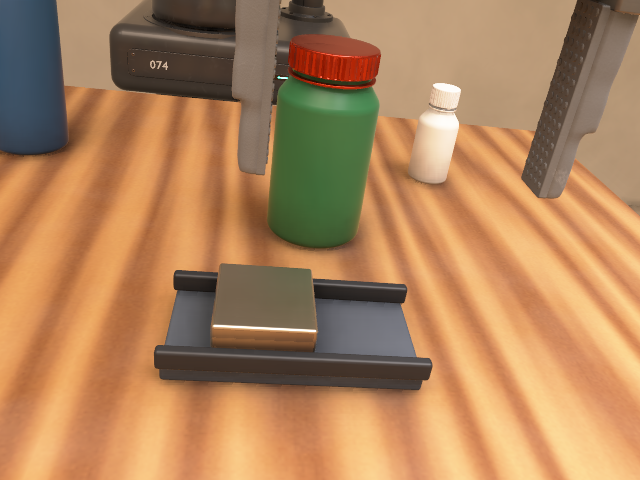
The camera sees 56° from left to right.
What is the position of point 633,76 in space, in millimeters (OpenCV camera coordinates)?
(1199, -625, 2299)

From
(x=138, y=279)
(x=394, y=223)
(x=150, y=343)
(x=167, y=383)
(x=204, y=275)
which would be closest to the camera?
(x=167, y=383)

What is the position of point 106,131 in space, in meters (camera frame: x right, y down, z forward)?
(-0.211, -0.107, 0.593)

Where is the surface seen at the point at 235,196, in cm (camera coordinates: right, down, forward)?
(-7.1, -3.7, 50.4)

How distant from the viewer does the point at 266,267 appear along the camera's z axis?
354mm

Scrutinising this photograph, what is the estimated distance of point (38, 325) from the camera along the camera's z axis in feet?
1.11

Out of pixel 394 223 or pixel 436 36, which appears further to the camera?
pixel 436 36

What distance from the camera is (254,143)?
223 mm

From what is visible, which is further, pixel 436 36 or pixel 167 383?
pixel 436 36

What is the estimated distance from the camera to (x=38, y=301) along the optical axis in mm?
355

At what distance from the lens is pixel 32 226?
426 mm

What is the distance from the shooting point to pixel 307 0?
37.49 inches

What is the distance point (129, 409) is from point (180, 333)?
52 mm

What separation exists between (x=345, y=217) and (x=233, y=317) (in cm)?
15.2

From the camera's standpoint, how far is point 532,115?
235.1 cm

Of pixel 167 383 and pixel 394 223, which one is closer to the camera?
pixel 167 383

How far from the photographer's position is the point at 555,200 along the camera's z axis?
58.0 cm

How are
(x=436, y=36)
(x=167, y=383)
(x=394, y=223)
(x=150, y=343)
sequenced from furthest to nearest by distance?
(x=436, y=36), (x=394, y=223), (x=150, y=343), (x=167, y=383)

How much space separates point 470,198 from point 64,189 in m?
0.35

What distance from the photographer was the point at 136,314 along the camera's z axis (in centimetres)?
35.6

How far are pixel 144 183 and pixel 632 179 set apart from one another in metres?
2.50

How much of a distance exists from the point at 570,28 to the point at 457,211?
0.31 metres

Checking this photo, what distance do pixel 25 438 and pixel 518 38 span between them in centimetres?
226.4
